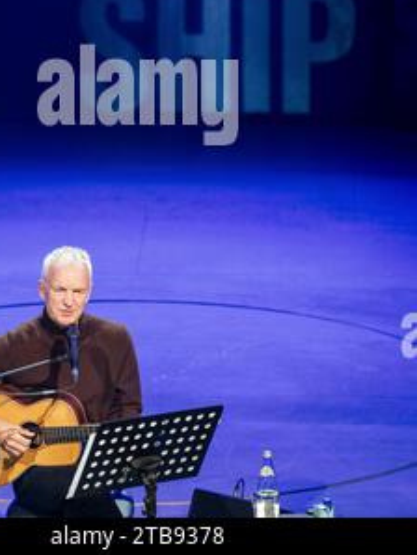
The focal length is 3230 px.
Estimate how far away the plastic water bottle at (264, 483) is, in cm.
1145.2
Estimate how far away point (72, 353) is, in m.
11.28
